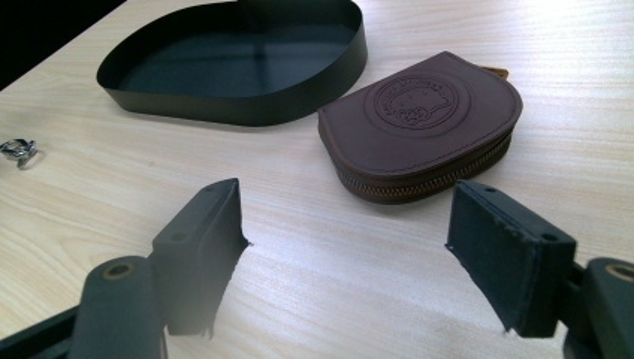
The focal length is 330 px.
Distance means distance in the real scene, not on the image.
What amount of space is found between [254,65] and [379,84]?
15.5cm

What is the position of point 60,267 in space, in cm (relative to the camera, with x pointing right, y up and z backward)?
(-17.3, -6.0, -21.8)

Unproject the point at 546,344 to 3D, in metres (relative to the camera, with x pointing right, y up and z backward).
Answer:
(0.077, -0.055, -0.107)

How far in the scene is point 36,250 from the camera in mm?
234

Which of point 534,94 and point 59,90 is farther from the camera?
point 59,90

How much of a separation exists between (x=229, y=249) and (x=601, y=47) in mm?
270

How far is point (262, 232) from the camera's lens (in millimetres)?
193

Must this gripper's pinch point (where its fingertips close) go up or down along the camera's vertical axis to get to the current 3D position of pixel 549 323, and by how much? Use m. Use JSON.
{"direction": "down", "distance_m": 0.025}

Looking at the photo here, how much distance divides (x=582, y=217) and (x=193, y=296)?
17.2 cm

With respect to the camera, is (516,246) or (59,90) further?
(59,90)

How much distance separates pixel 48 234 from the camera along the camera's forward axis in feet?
0.797

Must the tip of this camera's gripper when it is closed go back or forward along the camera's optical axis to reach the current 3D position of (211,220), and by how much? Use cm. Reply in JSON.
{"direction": "back", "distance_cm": 3.6}

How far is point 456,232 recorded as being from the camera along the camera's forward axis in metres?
0.095

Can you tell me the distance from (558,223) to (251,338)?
15.6cm

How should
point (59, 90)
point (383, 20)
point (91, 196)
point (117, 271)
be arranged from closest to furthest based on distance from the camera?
point (117, 271) → point (91, 196) → point (383, 20) → point (59, 90)

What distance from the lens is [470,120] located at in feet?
0.566

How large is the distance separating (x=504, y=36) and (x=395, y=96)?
124 mm

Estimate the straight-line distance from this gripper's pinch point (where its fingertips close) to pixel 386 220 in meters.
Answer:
0.073

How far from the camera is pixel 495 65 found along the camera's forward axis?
231 mm

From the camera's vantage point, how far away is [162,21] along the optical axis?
390 mm

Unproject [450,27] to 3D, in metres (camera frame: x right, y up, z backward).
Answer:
(0.114, 0.128, -0.273)

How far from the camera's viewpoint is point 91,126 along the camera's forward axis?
330 mm

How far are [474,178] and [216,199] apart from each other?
147mm

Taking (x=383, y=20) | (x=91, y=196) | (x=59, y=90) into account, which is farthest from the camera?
(x=59, y=90)

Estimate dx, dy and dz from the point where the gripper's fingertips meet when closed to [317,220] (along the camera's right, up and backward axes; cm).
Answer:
(-0.8, -1.7, -7.6)

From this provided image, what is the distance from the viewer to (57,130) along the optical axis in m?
0.345

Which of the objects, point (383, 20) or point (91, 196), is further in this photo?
point (383, 20)
